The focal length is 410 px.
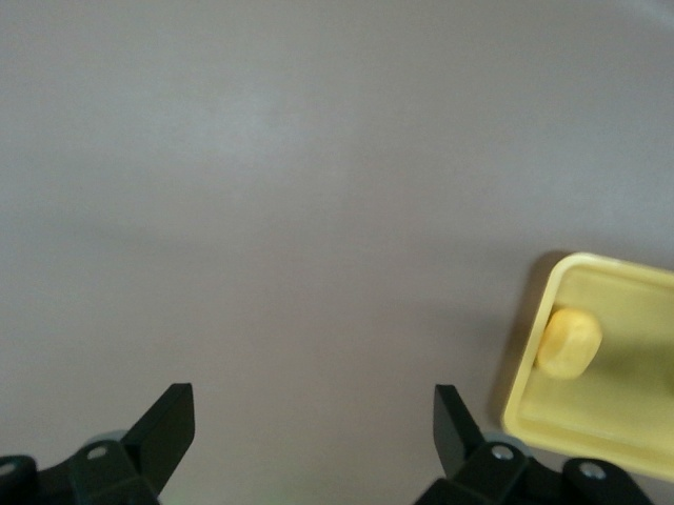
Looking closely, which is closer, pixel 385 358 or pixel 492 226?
pixel 492 226

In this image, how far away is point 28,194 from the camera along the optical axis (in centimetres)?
58.2

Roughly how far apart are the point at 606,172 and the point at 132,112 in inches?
24.09

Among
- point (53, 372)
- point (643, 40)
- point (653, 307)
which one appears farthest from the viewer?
point (53, 372)

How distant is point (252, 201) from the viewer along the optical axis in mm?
548

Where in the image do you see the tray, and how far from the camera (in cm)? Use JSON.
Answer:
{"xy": [523, 363], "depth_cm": 52.8}

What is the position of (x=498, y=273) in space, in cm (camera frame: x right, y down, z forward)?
(20.5, 2.1, 52.8)

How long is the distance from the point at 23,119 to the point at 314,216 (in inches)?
16.90

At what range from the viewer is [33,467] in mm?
99

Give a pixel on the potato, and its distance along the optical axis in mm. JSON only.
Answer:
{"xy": [569, 342], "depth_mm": 498}

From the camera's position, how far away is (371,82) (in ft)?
1.658

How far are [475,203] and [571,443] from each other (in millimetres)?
340

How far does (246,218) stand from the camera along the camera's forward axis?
0.553 metres

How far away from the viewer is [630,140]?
1.583ft

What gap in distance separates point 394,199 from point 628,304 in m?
0.328

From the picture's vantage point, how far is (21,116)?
0.563 metres

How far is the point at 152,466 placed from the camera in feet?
0.392

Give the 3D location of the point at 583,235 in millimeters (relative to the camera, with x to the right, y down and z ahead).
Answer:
(305, -27, 507)
